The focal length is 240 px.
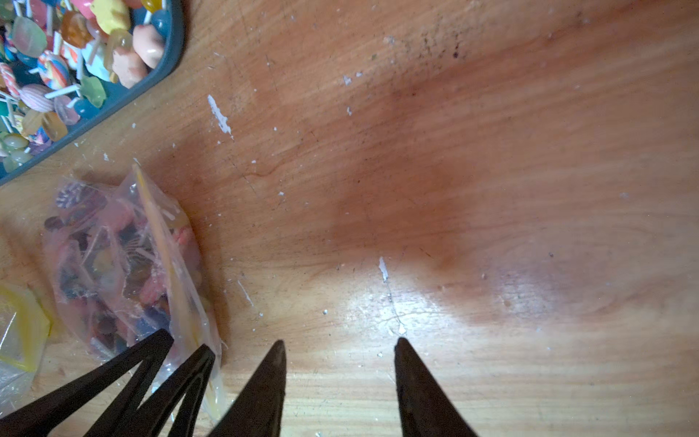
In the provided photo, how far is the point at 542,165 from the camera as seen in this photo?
103 mm

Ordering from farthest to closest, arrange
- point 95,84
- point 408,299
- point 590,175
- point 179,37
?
point 95,84 > point 179,37 > point 408,299 > point 590,175

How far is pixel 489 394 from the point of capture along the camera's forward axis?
124mm

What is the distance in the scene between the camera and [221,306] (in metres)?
0.189

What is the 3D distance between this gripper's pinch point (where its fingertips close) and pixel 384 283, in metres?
0.050

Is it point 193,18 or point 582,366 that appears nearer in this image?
point 582,366

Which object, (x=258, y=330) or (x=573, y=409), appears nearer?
(x=573, y=409)

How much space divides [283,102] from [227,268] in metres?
0.117

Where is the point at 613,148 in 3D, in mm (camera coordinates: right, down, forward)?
(105, -23, 94)

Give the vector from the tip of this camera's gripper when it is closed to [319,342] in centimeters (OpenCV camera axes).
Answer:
(-1.6, 2.9, 6.4)

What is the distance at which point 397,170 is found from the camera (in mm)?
125

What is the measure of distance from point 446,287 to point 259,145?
0.133 metres

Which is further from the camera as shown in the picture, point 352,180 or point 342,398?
point 342,398

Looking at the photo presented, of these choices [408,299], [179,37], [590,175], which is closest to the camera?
[590,175]

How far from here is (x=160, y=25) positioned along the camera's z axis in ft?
0.501

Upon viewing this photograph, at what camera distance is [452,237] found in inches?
4.73

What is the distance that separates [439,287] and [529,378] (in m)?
0.055

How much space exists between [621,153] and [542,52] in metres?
0.047

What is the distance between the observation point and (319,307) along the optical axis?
155mm

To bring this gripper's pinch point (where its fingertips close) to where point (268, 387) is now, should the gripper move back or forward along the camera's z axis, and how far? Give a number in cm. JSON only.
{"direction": "back", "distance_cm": 2.4}

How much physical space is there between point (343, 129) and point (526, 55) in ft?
0.274

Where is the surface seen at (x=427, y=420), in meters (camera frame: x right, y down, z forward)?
(0.022, 0.049, 0.062)

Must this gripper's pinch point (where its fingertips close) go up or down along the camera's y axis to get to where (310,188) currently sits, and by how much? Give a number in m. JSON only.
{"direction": "up", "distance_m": 0.064}

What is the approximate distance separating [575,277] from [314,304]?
132 millimetres

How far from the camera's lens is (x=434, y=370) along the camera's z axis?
0.133 meters

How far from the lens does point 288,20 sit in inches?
5.33

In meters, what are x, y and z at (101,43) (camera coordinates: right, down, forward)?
(-0.170, -0.111, 0.172)
